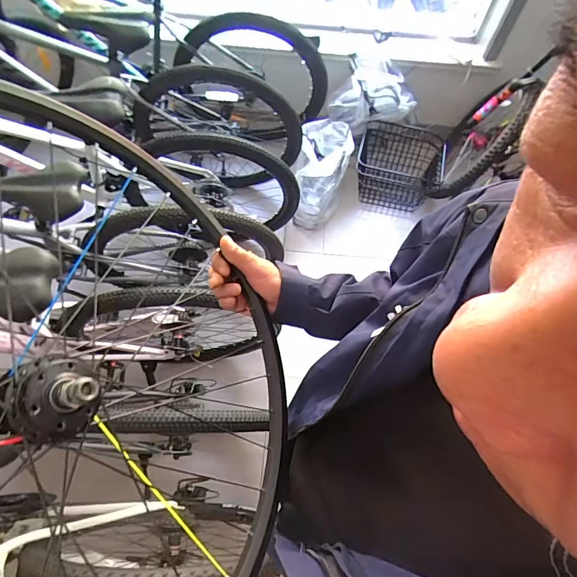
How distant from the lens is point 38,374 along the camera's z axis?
30.4 cm

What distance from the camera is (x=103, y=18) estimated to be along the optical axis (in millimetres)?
1099

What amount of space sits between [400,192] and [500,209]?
154.1 centimetres

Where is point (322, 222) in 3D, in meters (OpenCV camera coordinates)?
(0.155, -0.300, 1.777)

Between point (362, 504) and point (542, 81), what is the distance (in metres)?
1.58

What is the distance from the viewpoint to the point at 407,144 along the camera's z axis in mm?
1709

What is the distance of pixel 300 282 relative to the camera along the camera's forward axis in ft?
1.78

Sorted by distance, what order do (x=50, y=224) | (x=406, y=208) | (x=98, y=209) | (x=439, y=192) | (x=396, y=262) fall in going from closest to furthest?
(x=396, y=262) → (x=50, y=224) → (x=98, y=209) → (x=439, y=192) → (x=406, y=208)

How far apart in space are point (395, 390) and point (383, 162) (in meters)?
1.65

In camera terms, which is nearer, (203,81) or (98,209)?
(203,81)

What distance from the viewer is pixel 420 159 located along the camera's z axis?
175.3 centimetres

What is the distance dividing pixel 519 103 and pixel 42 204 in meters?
1.55

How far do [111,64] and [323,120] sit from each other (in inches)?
30.14

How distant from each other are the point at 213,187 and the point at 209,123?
0.882 feet

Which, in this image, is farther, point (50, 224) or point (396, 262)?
point (50, 224)

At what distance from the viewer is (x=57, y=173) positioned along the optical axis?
2.947 feet

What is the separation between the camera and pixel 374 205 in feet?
5.97

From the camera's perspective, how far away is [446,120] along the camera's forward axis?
174.7 cm

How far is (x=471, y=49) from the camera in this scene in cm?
152.1

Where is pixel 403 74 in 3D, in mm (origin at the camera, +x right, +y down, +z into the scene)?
(455, -849, 1550)

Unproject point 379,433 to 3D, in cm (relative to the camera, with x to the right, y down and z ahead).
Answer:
(7.4, 11.7, 31.8)

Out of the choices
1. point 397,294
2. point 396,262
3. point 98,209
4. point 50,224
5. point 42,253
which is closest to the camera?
point 397,294

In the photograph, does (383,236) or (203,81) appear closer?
(203,81)
